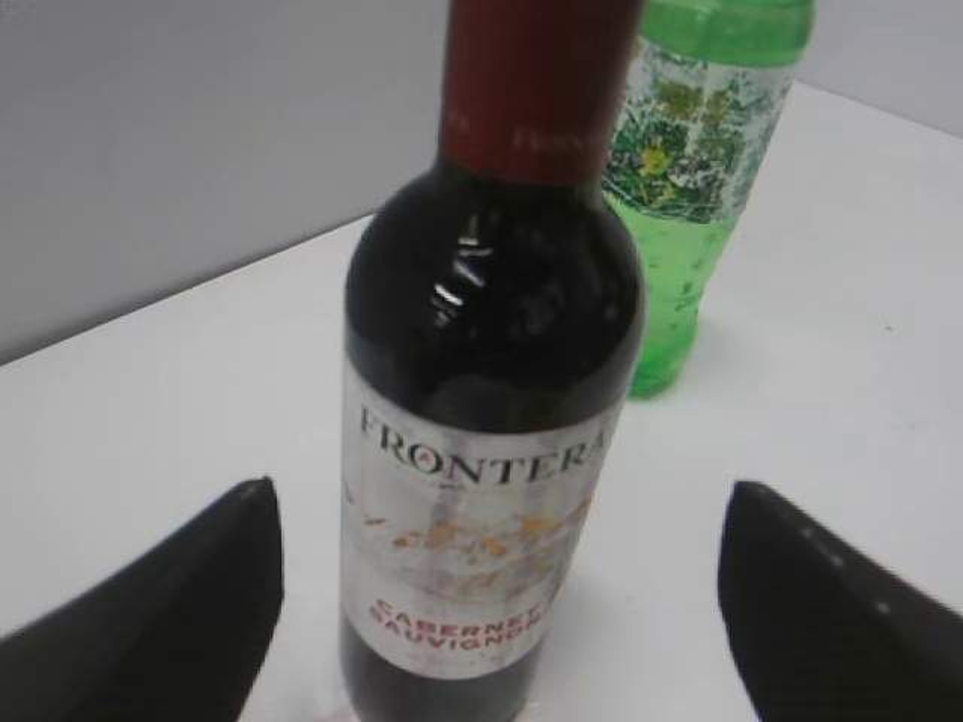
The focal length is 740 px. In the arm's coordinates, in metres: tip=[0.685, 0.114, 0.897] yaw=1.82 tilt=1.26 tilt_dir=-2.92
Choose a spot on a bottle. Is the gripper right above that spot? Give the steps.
Bottle: pixel (489, 420)
Spot straight below the gripper: below the picture
Gap right in the picture ≈ -0.003 m
Gap up in the picture ≈ 0.014 m
Picture right, in the arm's axes = (cos(yaw), sin(yaw)) = (cos(1.82), sin(1.82)) = (-0.247, 0.969)
Picture up, in the arm's axes = (-sin(yaw), cos(yaw)) = (-0.969, -0.247)
Move = gap right · picture right + gap up · picture up = -0.003 · (-0.247, 0.969) + 0.014 · (-0.969, -0.247) = (-0.013, -0.006) m
Goal = tip + move = (0.685, 0.114) + (-0.013, -0.006) = (0.672, 0.108) m
Length of the move = √((-0.013)² + (-0.006)²) = 0.014 m
Lined up (within 0.02 m)? 0.014 < 0.02, so yes
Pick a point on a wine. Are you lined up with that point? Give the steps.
Wine: pixel (479, 316)
Spot straight below the gripper: below the picture
Gap right in the picture ≈ -0.006 m
Gap up in the picture ≈ 0.021 m
Picture right, in the arm's axes = (cos(yaw), sin(yaw)) = (cos(1.82), sin(1.82)) = (-0.247, 0.969)
Picture up, in the arm's axes = (-sin(yaw), cos(yaw)) = (-0.969, -0.247)
Move = gap right · picture right + gap up · picture up = -0.006 · (-0.247, 0.969) + 0.021 · (-0.969, -0.247) = (-0.019, -0.011) m
Goal = tip + move = (0.685, 0.114) + (-0.019, -0.011) = (0.666, 0.103) m
Length of the move = √((-0.019)² + (-0.011)²) = 0.022 m
Lined up (within 0.02 m)? 0.022 ≥ 0.02, so no
